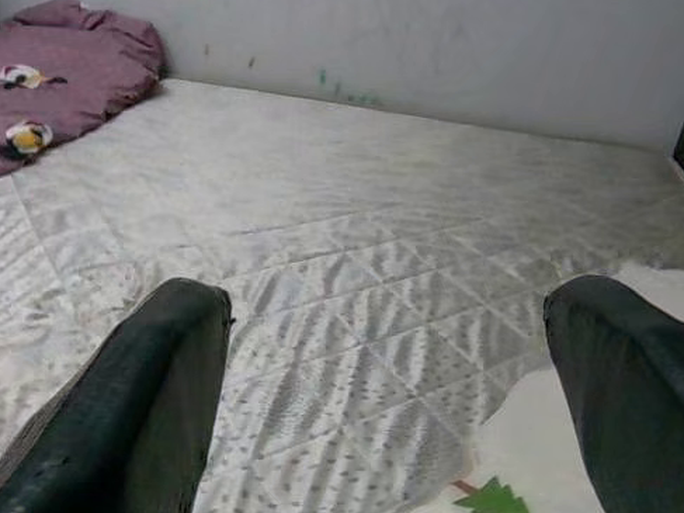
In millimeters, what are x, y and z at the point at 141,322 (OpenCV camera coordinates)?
(-27, 9, 78)

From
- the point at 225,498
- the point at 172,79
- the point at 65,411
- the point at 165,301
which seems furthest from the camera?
the point at 172,79

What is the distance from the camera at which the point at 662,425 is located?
69mm

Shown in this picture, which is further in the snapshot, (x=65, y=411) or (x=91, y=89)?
(x=91, y=89)

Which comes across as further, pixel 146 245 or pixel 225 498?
pixel 146 245

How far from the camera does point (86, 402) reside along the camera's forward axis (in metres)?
0.06

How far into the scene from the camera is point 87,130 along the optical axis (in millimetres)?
1137

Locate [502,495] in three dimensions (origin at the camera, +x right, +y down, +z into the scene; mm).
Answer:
(104, 155, 369)

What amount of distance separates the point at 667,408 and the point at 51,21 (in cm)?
162.3

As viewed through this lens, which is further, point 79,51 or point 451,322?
point 79,51

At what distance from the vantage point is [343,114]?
4.378 feet

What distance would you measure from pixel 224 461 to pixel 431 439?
203mm

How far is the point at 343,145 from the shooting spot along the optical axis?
1176 millimetres

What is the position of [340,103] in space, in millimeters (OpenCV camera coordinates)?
(-4, -376, 1417)

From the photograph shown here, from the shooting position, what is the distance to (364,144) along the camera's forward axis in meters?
1.19

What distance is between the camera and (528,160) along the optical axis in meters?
1.19

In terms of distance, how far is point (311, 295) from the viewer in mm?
750

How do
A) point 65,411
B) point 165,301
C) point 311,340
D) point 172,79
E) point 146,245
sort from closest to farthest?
point 65,411, point 165,301, point 311,340, point 146,245, point 172,79

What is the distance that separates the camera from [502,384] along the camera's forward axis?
2.112 ft

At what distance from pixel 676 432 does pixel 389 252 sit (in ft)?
2.59

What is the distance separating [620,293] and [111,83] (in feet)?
4.40

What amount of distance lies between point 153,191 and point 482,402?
2.071 ft

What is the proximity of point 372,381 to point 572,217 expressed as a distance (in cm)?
55.7
